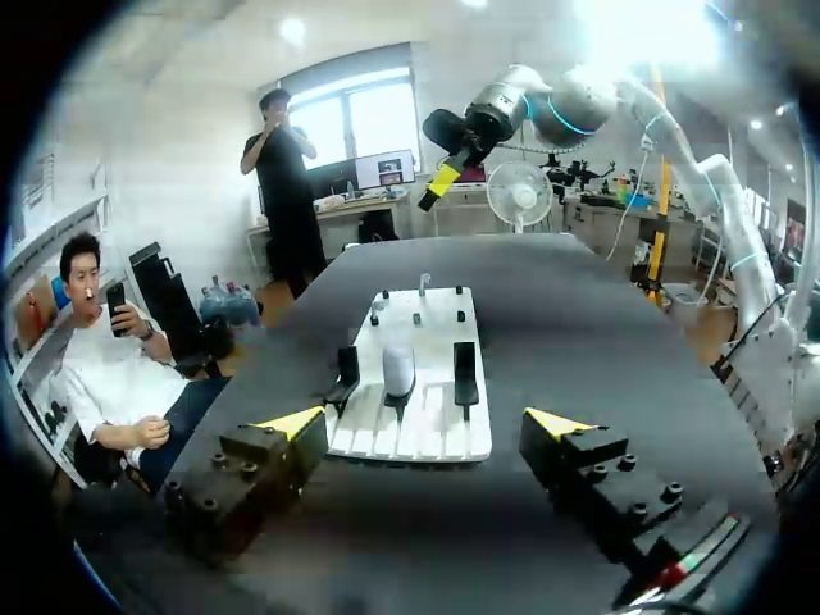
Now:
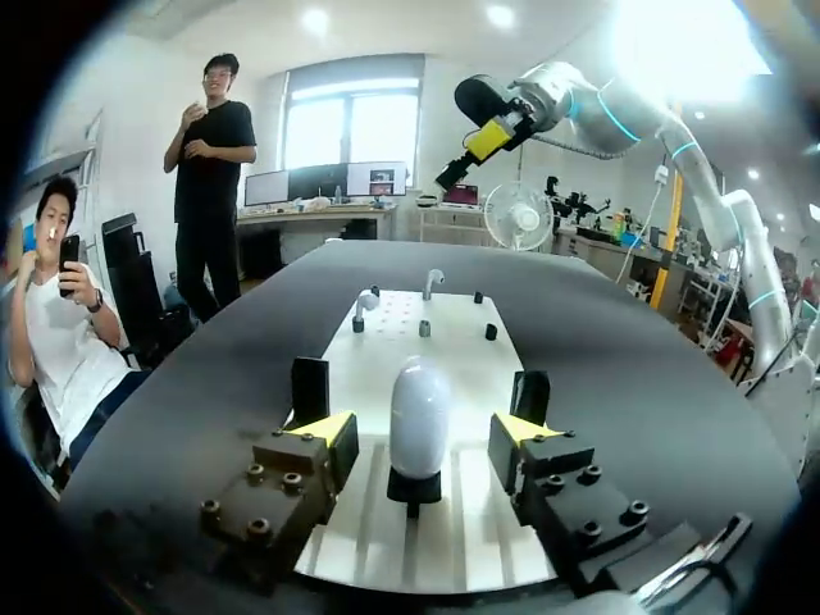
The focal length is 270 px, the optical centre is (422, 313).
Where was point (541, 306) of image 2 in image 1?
[512, 289]
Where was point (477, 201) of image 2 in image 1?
[485, 178]
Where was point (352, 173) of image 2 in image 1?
[361, 167]
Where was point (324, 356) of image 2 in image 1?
[354, 344]
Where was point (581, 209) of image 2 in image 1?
[584, 176]
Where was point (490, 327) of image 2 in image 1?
[459, 313]
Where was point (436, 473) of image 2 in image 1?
[406, 394]
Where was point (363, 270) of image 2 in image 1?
[378, 272]
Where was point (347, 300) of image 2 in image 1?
[367, 301]
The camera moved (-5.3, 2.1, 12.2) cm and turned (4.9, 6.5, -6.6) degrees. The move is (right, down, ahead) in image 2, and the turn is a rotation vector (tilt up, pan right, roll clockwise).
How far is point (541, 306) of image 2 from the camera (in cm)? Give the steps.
Match in image 1: (512, 289)
Lens distortion: too large to triangulate
Depth by eye ~ 32.8 cm
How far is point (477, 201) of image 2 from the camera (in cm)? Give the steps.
Match in image 1: (485, 178)
Lens distortion: too large to triangulate
Depth by eye ~ 237.5 cm
